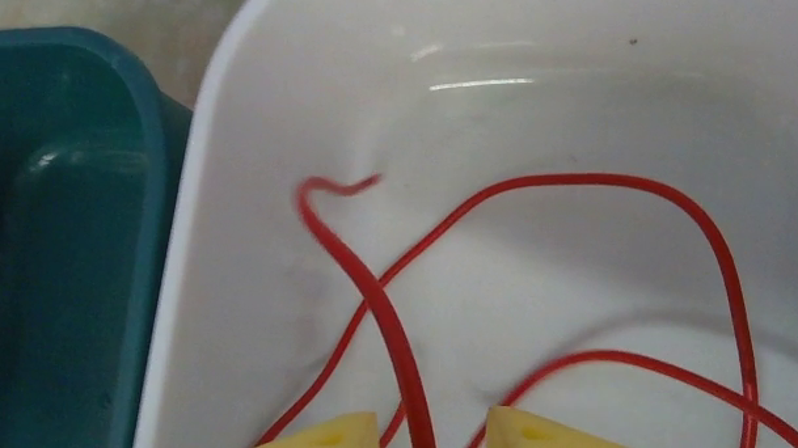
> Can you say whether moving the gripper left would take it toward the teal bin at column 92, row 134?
Yes
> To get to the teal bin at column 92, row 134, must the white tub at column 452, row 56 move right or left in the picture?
Left
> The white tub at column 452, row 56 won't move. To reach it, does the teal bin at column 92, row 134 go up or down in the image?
Up
